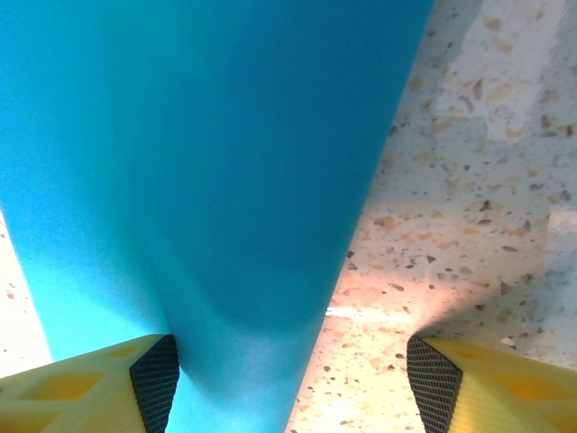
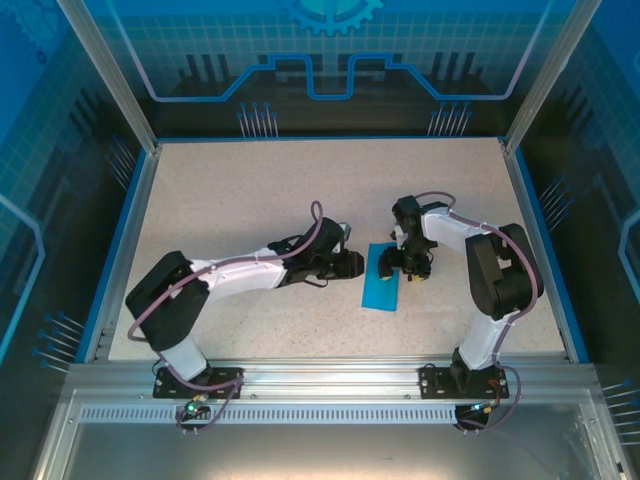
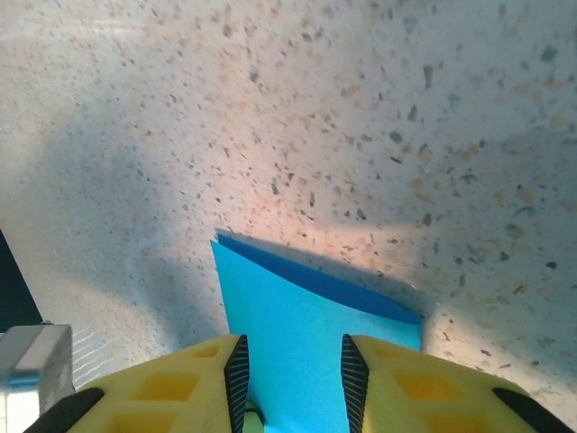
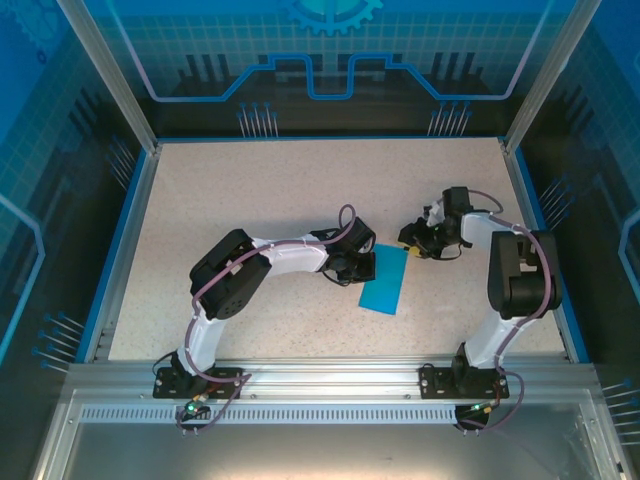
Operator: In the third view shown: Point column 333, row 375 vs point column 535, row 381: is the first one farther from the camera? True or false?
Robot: True.
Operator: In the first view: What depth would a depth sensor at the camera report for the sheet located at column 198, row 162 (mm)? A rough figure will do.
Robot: That's 71 mm.
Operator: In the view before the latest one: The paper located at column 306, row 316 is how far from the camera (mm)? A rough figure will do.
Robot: It's roughly 133 mm from the lens.
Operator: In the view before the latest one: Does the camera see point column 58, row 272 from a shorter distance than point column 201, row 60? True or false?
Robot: False.
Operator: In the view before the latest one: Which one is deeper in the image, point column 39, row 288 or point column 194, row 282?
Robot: Point column 39, row 288 is further away.
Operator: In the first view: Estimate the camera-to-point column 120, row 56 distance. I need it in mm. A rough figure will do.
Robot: 62 mm from the camera.
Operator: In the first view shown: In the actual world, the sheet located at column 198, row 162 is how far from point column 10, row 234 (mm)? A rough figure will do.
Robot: Straight line: 65 mm.
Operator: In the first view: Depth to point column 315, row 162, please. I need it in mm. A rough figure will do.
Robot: The camera is 66 mm from point column 315, row 162.
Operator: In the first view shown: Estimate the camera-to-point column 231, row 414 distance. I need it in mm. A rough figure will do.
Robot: It's roughly 113 mm from the lens.
